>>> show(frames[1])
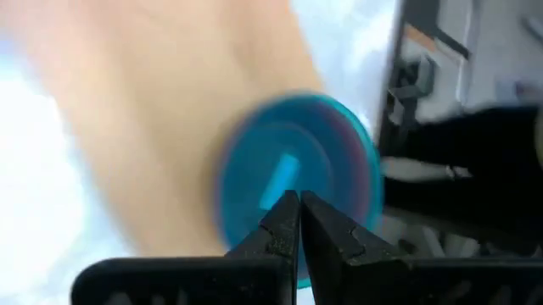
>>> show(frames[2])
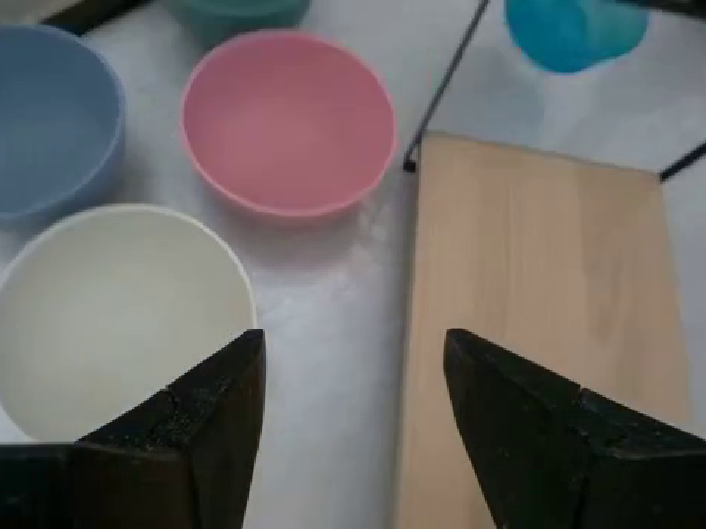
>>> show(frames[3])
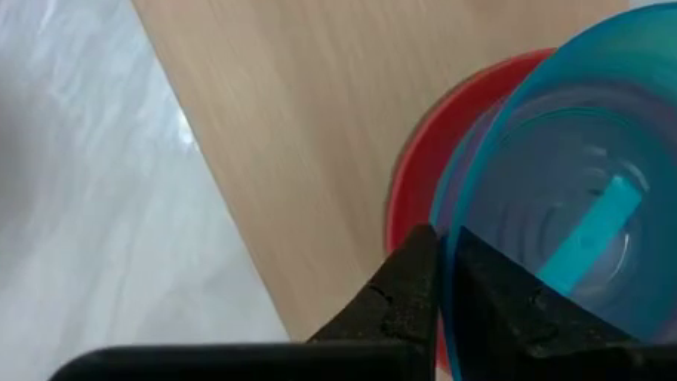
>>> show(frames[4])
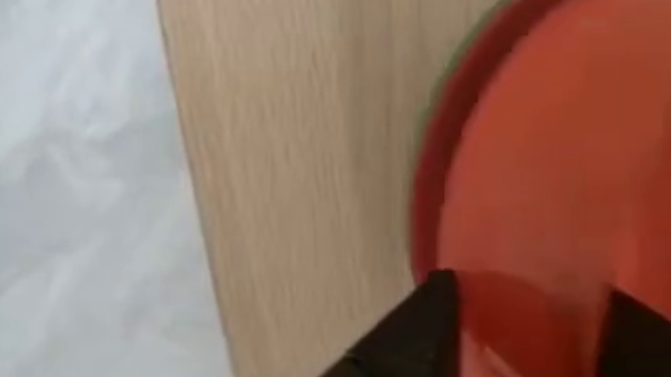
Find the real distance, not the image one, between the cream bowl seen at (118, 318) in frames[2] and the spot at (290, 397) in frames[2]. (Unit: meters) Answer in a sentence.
That's roughly 0.136m.
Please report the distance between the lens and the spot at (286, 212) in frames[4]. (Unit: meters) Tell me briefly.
About 0.184m.
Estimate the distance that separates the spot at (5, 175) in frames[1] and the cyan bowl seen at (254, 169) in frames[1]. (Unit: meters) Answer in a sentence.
It comes to 0.173m.
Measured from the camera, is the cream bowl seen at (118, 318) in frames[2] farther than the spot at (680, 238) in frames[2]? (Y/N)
N
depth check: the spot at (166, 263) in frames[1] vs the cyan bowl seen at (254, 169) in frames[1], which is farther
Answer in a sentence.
I think the cyan bowl seen at (254, 169) in frames[1].
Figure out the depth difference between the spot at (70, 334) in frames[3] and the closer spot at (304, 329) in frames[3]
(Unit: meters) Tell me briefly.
About 0.051m.
